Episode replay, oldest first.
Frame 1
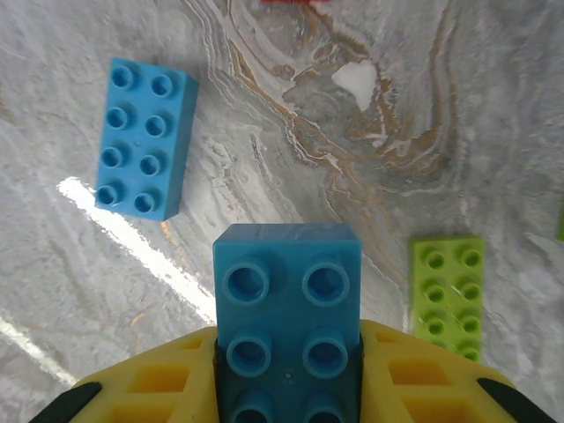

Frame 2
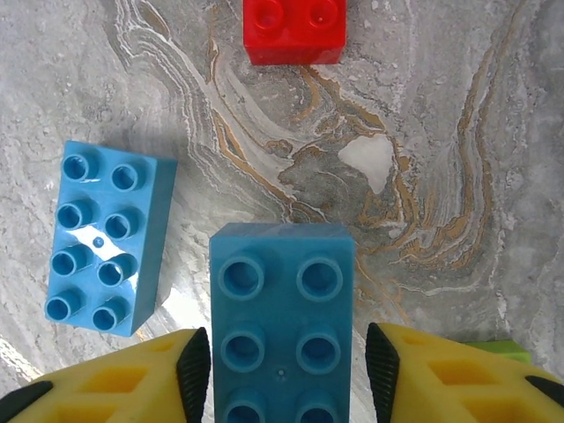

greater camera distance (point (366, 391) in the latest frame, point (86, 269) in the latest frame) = point (366, 391) in the latest frame
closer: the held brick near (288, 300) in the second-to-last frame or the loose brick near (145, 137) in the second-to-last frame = the held brick
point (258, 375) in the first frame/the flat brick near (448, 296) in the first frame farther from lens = the flat brick near (448, 296) in the first frame
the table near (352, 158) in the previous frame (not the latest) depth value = 16 centimetres
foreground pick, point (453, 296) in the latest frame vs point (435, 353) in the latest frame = point (435, 353) in the latest frame
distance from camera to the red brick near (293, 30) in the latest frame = 10 centimetres
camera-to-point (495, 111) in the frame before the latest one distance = 16 centimetres
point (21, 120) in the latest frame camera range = 13 centimetres
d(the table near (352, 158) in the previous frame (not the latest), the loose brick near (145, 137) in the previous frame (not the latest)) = 9 centimetres
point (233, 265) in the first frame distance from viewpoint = 7 centimetres
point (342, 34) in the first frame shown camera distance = 15 centimetres
